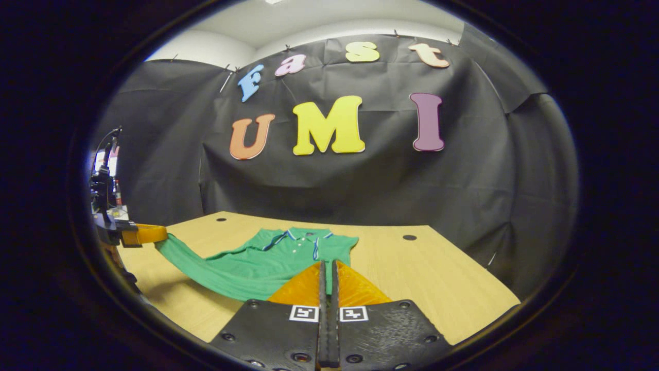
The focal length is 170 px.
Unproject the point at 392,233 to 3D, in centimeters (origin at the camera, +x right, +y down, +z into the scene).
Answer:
(24.4, 19.6, 60.6)

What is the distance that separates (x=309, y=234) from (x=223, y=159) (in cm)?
75.8

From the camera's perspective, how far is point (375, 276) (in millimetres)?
330

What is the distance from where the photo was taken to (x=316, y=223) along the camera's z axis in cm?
76.6

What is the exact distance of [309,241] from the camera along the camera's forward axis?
20.68 inches

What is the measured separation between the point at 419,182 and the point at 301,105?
71.5 cm

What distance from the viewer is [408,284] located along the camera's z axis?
280 mm

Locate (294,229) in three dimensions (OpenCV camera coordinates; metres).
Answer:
(-0.143, 0.172, 0.620)

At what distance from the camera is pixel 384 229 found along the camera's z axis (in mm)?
664

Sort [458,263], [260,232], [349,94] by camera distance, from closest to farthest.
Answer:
[458,263] < [260,232] < [349,94]

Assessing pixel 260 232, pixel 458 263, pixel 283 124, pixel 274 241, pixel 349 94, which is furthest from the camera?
pixel 283 124

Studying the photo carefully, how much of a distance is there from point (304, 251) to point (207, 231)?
17.48 inches

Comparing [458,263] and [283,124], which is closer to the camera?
[458,263]

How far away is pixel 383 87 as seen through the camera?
612mm

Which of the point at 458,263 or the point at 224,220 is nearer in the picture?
the point at 458,263

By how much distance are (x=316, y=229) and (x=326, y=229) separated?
0.137ft

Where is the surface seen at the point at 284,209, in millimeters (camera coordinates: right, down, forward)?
(-246, 117, 838)

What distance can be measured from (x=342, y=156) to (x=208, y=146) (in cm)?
92.0

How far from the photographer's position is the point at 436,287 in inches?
9.61

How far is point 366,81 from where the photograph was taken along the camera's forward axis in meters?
0.63

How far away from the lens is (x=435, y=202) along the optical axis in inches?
24.88

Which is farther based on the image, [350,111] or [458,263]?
[350,111]

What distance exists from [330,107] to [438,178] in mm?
620
